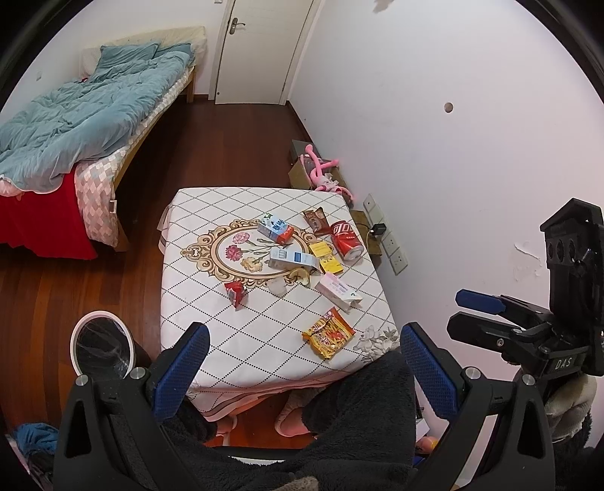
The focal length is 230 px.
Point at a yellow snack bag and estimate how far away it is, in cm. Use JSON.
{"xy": [328, 336], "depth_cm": 48.1}
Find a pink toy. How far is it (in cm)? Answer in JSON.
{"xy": [318, 174], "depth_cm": 130.5}
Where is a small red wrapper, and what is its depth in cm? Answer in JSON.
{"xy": [236, 293], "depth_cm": 45.4}
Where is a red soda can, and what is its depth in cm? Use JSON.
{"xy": [346, 239], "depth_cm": 61.4}
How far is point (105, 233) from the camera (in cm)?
62.8
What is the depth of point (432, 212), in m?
0.78
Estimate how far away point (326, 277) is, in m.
0.54
